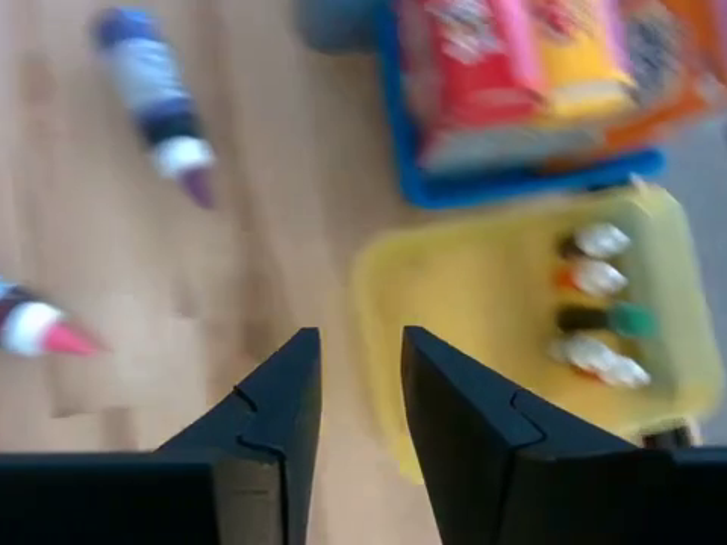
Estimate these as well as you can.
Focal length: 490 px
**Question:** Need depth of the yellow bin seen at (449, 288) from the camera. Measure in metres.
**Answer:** Roughly 0.320m from the viewpoint.

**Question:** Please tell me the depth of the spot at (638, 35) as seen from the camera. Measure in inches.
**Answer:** 9.6in.

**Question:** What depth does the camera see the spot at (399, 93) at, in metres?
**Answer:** Somewhere near 0.266m.

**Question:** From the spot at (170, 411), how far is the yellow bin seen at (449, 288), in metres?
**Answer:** ~0.186m

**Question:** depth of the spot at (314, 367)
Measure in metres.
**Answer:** I'd say 0.086m.

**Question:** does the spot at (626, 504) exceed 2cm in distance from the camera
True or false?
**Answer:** True.

